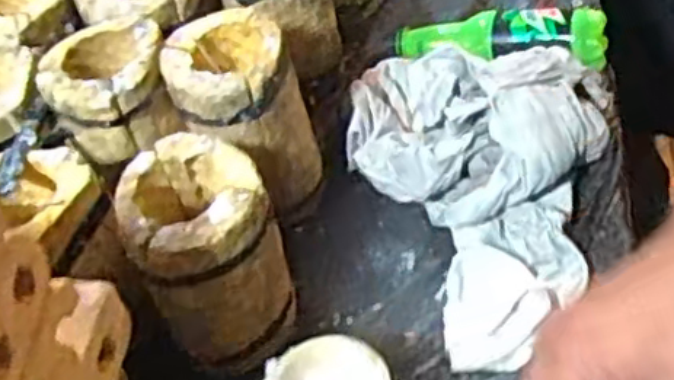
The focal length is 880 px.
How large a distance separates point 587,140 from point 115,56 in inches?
14.07

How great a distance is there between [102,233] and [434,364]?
241 mm

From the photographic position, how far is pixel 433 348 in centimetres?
62.7

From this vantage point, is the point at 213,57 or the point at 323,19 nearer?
the point at 213,57

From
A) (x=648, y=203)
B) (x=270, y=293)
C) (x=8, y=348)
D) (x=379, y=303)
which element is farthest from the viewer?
(x=648, y=203)

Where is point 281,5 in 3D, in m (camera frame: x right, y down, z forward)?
(-0.043, -0.147, 0.700)

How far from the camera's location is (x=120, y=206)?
0.552m

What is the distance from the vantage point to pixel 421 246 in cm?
67.7

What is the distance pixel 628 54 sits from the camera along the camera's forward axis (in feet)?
3.417

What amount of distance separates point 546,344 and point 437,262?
0.865 feet

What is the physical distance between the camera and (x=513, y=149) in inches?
24.73

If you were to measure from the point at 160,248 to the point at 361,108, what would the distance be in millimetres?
249

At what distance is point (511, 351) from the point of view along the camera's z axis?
609 millimetres

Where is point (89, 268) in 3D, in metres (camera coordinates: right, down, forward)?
(-0.155, 0.049, 0.579)

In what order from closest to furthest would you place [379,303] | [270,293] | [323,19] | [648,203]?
[270,293] → [379,303] → [323,19] → [648,203]

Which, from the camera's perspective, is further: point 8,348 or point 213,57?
point 213,57

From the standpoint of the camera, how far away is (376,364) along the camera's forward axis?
53.8 centimetres

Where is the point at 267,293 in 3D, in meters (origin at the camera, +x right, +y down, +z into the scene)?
(-0.045, 0.067, 0.588)

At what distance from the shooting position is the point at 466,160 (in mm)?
652

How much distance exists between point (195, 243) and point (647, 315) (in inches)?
10.23

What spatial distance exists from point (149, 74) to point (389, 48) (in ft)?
0.867

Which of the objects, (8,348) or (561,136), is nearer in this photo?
(8,348)

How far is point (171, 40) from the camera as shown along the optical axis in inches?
25.19
